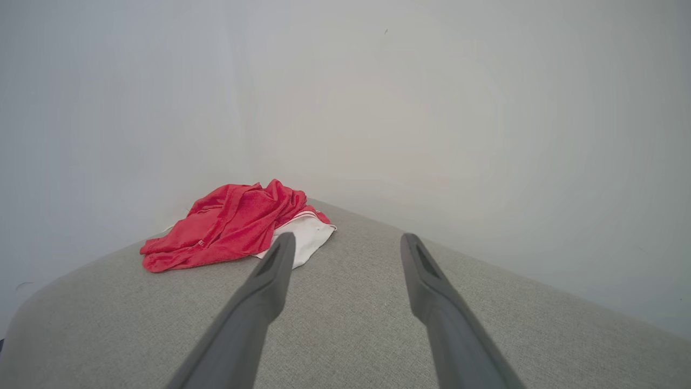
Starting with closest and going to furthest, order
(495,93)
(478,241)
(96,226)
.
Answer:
(495,93) < (478,241) < (96,226)

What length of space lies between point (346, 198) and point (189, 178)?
1.775 feet

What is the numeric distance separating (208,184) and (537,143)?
3.112ft

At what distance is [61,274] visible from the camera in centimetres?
67.8

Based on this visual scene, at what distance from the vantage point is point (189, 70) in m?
0.796

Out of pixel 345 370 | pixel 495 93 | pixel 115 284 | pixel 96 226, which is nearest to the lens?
pixel 345 370

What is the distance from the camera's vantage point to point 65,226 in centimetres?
66.2

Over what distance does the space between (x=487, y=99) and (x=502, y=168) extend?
13.0 centimetres

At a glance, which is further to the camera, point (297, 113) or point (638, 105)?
point (297, 113)

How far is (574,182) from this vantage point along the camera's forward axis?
441mm

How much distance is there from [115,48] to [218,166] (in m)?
0.427

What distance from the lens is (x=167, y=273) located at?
1.200 ft

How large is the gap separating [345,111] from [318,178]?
0.745 feet

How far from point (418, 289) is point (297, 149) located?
774 mm

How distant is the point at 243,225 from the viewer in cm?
40.2

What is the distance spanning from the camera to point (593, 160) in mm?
416

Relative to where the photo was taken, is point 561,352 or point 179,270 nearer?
point 561,352

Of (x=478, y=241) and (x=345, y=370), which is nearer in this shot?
(x=345, y=370)

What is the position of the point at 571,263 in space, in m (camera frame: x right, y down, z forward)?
(0.415, 0.129, 0.481)

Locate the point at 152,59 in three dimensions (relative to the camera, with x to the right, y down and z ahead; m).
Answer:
(-0.525, -0.365, 0.715)

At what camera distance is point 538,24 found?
1.299ft

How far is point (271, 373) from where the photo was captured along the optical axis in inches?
9.47

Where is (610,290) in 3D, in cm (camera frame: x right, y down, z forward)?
(46.9, 17.2, 45.6)
